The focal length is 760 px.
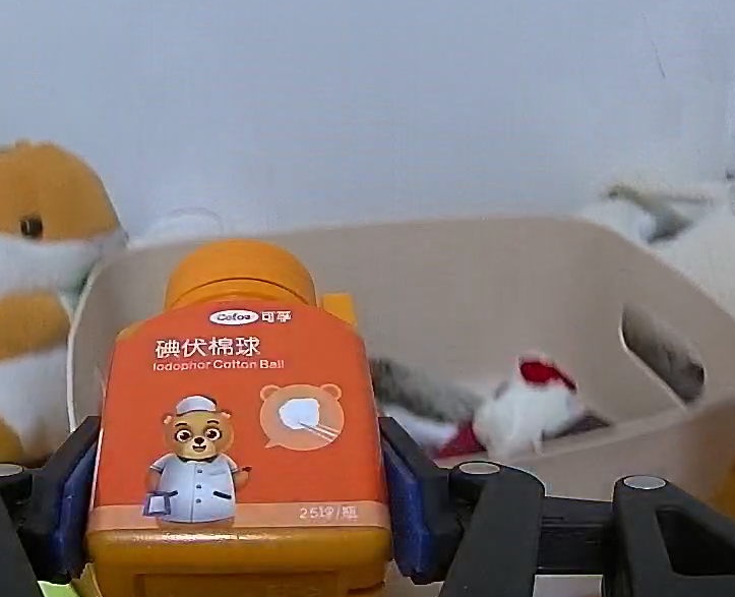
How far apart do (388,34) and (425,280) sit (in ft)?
0.68

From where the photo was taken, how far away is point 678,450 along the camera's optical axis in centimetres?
27.5

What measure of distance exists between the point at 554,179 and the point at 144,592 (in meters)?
0.56

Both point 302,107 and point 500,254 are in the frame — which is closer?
point 500,254

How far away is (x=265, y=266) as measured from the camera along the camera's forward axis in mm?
151

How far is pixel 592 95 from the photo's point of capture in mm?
590

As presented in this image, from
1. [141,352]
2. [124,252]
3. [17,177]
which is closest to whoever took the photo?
[141,352]

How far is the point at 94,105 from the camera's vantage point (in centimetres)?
51.5

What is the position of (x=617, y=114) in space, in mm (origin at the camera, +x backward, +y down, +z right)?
(-602, -150, 214)

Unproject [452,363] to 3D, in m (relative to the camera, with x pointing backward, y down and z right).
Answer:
(-0.462, 0.040, 0.053)

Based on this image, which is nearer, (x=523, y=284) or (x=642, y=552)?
(x=642, y=552)

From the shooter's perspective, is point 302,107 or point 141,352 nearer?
point 141,352

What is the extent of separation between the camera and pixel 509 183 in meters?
0.61

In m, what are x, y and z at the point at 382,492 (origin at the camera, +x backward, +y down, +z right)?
(-0.114, 0.030, 0.003)

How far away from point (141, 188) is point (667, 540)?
514 mm

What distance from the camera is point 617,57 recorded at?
1.902 feet

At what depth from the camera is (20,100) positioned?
19.68 inches

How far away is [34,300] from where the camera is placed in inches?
13.21

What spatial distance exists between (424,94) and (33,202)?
322mm

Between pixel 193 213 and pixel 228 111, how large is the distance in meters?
0.08

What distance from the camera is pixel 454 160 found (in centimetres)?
59.0

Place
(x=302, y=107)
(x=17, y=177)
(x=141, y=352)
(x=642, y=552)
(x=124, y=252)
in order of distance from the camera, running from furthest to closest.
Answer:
1. (x=302, y=107)
2. (x=124, y=252)
3. (x=17, y=177)
4. (x=141, y=352)
5. (x=642, y=552)

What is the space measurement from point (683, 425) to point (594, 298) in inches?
7.12
